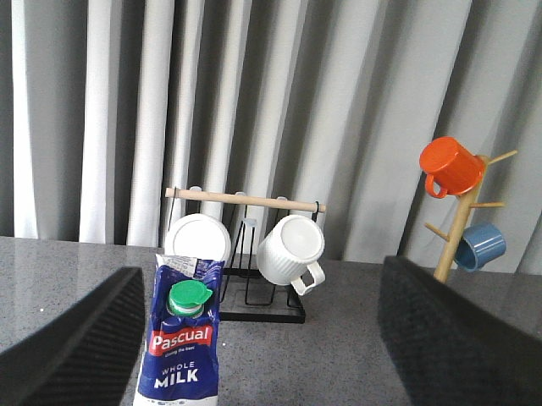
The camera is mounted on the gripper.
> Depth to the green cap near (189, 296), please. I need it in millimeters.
346 mm
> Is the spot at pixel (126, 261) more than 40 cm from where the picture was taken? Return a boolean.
true
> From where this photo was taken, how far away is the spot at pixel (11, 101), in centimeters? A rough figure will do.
69 cm
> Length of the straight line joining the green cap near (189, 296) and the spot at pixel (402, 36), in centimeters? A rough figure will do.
63 cm
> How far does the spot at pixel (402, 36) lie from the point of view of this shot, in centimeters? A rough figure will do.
76 cm
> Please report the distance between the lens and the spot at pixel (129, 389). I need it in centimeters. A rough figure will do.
48 cm
